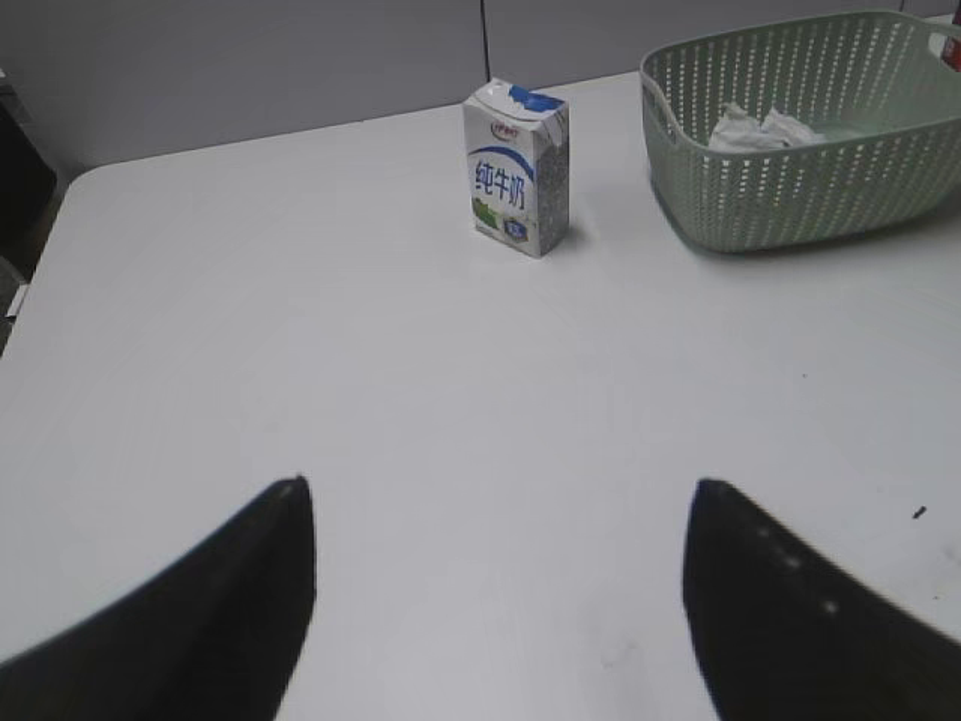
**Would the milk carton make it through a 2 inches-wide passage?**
no

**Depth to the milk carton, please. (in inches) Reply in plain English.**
The milk carton is at a depth of 18.0 inches.

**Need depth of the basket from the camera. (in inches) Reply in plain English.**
The basket is at a depth of 22.9 inches.

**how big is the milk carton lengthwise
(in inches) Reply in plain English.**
Measured end to end, the milk carton is approximately 4.5 inches.

